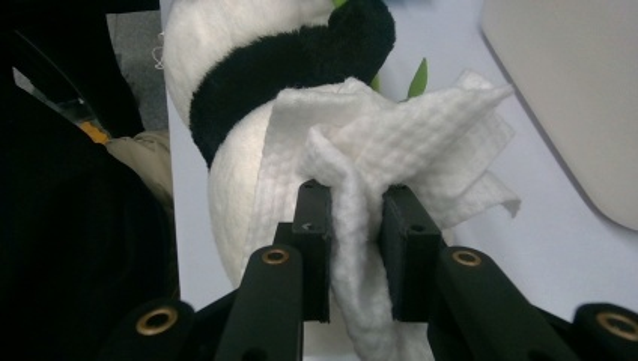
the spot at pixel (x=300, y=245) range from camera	7.5 cm
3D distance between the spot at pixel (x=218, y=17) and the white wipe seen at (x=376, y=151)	10.6 cm
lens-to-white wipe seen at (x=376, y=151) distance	9.4 cm
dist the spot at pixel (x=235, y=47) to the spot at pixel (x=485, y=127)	11.0 cm
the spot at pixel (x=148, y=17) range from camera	154.8 cm
